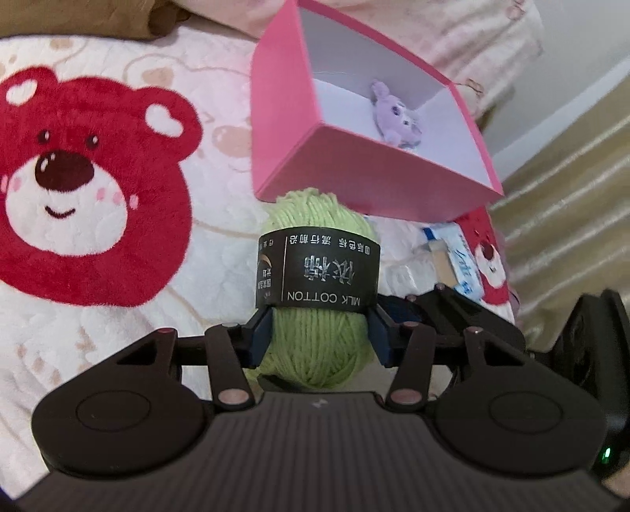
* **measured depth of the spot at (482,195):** 31 centimetres
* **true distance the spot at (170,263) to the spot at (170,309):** 3 centimetres
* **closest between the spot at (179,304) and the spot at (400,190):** the spot at (179,304)
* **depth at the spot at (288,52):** 21 centimetres
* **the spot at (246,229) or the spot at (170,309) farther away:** the spot at (246,229)
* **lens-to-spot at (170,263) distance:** 19 centimetres
